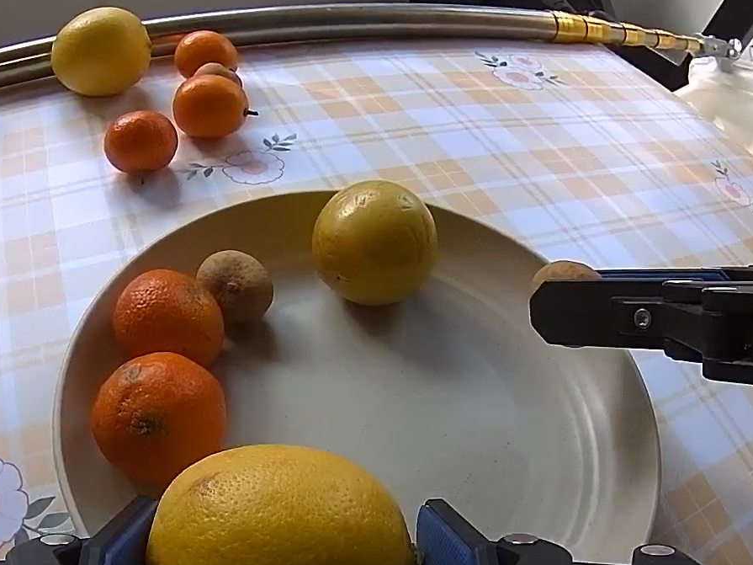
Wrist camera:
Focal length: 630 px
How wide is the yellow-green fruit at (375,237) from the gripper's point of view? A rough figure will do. Approximately 44 millimeters.
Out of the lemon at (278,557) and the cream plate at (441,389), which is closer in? The lemon.
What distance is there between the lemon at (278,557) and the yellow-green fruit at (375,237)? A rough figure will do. Approximately 133 millimeters.
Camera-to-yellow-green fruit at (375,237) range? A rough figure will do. Approximately 216 millimeters.
